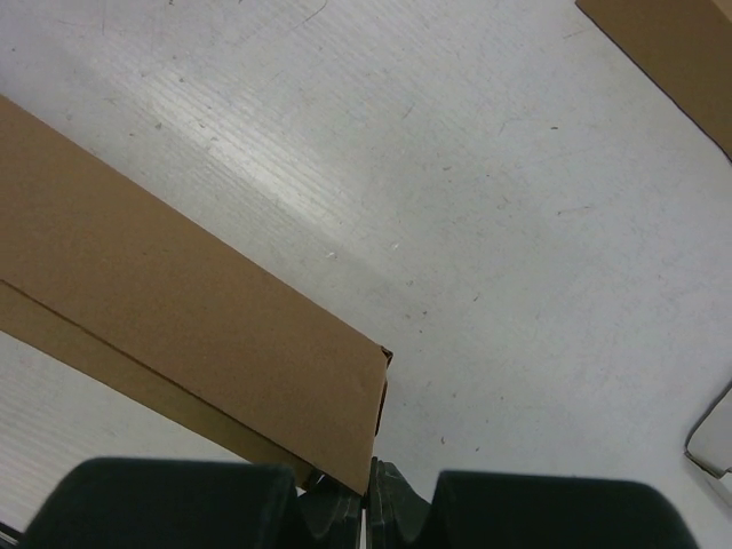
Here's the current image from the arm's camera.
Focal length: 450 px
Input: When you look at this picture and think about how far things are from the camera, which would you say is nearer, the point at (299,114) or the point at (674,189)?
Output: point at (299,114)
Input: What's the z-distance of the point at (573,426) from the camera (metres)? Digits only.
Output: 0.255
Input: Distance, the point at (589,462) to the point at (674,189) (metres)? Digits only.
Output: 0.168
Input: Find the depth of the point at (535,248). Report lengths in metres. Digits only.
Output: 0.248
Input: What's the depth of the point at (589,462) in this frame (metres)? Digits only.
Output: 0.258
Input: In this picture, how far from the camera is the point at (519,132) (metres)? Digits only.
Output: 0.244
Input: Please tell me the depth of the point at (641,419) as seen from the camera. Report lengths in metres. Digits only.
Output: 0.263
